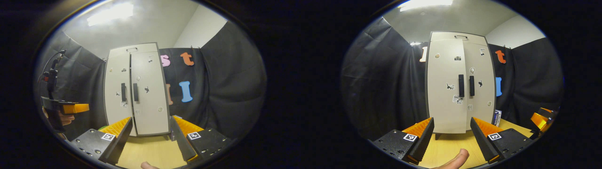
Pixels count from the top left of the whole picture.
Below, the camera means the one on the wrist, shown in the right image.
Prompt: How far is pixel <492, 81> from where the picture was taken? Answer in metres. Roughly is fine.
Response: 0.52 m

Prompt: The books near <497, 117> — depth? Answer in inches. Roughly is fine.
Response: 20 in

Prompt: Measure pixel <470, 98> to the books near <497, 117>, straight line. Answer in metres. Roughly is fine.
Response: 0.33 m

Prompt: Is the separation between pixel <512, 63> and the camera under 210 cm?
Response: yes

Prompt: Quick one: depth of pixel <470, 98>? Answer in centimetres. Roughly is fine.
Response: 49 cm

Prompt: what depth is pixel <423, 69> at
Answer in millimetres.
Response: 949 mm

